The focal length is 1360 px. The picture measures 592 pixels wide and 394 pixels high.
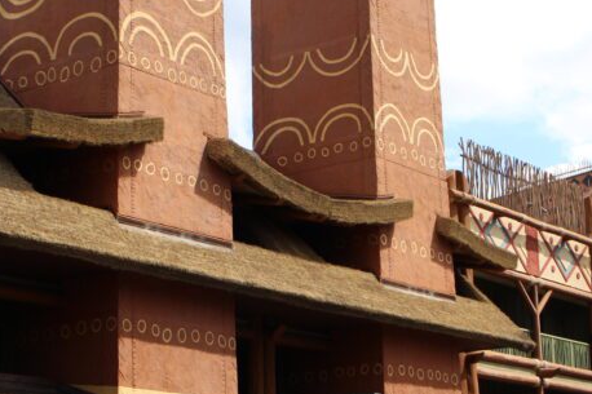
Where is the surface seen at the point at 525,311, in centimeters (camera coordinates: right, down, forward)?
(579, 291, 3433)

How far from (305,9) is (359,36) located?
58.4 inches

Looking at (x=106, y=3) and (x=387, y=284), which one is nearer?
(x=106, y=3)

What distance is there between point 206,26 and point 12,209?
22.0 feet

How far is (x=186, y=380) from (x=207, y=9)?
262 inches

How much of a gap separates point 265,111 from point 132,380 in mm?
10026

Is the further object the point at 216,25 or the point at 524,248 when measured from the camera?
the point at 524,248

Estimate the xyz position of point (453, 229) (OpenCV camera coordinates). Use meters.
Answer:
(3.16, 0.65, 27.37)

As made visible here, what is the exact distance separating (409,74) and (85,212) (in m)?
10.3

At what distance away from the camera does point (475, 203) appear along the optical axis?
30.3 meters

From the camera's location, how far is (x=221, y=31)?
2356 cm

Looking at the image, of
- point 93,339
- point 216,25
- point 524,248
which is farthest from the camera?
point 524,248

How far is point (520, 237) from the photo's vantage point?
1267 inches

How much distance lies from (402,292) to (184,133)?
6.15 meters

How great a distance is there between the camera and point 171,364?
20.0 metres

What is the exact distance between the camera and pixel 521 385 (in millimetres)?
32651

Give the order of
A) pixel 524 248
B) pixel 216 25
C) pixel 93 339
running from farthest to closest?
1. pixel 524 248
2. pixel 216 25
3. pixel 93 339

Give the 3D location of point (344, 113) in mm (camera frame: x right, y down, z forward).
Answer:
(958, -1663, 26977)

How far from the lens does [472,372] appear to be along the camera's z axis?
29.2 meters

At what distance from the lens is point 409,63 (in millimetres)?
27993

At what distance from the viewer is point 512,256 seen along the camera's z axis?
29.1 meters

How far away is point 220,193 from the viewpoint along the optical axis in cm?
2228
